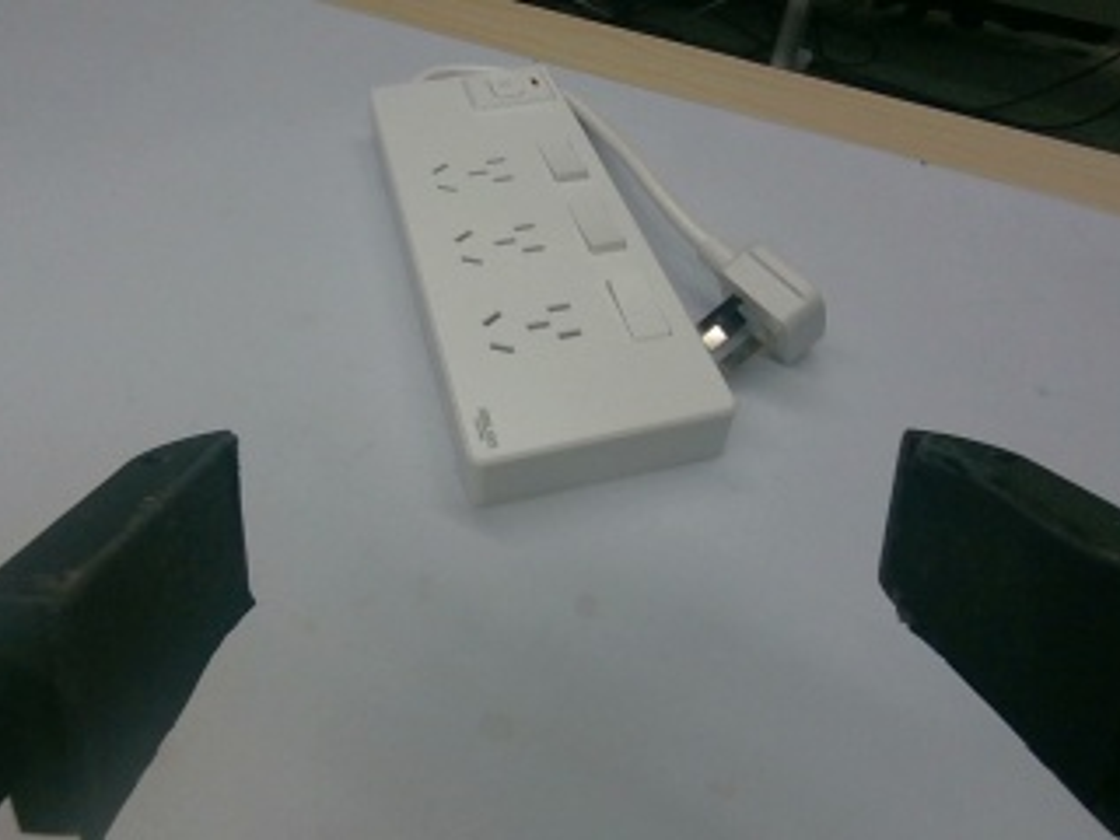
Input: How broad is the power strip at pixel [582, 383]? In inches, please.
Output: The width of the power strip at pixel [582, 383] is 3.4 in.
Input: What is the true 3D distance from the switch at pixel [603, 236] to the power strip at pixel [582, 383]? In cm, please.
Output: The estimated distance from the power strip at pixel [582, 383] to the switch at pixel [603, 236] is 7.1 cm.
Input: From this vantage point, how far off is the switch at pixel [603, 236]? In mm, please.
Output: The switch at pixel [603, 236] sits 281 mm from the camera.
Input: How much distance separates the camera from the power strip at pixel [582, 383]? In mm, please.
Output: The camera sees the power strip at pixel [582, 383] at a depth of 241 mm.
